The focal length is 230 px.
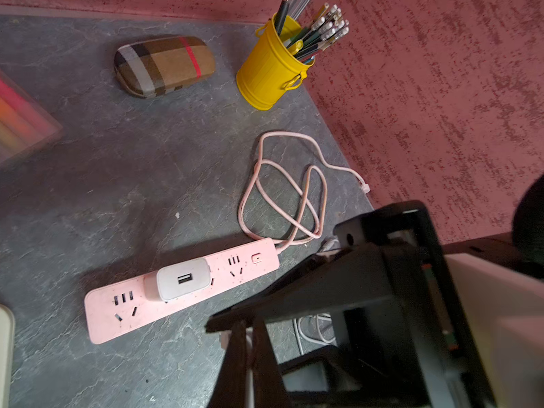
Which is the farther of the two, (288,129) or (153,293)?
(288,129)

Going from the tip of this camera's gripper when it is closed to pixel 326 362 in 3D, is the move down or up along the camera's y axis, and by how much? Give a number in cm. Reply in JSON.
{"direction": "down", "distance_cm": 3.0}

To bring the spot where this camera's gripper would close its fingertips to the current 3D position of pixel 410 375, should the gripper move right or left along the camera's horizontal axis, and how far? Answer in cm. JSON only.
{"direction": "right", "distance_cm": 6.3}

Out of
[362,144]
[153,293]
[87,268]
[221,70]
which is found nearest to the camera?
[153,293]

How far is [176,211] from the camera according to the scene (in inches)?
11.37

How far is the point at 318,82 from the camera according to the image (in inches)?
25.67

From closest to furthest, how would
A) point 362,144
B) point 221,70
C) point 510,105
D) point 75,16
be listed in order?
point 75,16 < point 221,70 < point 510,105 < point 362,144

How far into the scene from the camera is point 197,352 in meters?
0.257

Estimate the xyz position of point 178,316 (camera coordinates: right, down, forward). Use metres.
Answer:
(-0.108, 0.121, 0.255)

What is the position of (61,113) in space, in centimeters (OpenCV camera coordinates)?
(-24.0, -9.7, 23.6)

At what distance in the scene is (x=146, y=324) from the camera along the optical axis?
0.763ft

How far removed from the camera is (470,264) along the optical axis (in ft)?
0.305

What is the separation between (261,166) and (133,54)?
0.786 ft

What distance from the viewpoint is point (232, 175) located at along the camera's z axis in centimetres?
36.4

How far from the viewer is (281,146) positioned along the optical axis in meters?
0.463

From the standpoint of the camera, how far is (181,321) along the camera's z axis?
256mm

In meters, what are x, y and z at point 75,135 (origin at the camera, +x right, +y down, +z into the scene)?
(-0.224, -0.073, 0.239)

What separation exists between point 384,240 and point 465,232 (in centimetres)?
63.1

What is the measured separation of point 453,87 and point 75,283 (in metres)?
0.696

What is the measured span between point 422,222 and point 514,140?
56.3 cm

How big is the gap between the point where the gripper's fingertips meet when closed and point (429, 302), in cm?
7.2

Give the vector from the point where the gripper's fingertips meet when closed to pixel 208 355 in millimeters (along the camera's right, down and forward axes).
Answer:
(-65, 117, 169)

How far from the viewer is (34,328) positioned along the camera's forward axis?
179 millimetres

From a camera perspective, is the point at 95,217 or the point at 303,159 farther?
the point at 303,159

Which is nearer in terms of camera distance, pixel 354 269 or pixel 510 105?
pixel 354 269

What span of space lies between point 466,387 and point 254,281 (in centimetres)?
26.2
